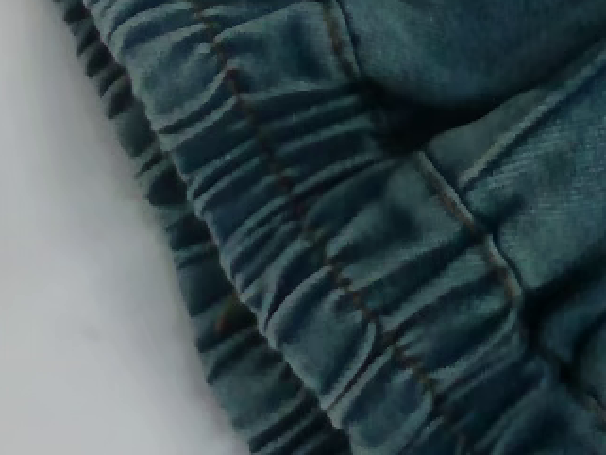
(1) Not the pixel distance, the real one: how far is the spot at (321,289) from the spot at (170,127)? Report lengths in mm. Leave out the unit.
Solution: 44
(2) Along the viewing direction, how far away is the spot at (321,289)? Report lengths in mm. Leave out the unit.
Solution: 220
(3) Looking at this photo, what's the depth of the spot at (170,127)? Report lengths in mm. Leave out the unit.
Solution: 225
